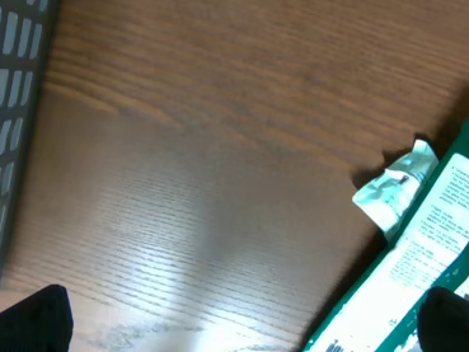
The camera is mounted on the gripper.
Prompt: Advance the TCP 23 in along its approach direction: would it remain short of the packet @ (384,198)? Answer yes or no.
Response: no

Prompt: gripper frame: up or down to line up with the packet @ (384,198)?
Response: It's down in the gripper's frame.

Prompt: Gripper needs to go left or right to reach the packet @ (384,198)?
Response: Easy: right.

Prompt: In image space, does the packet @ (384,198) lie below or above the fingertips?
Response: In the photo, the packet @ (384,198) is above the fingertips.

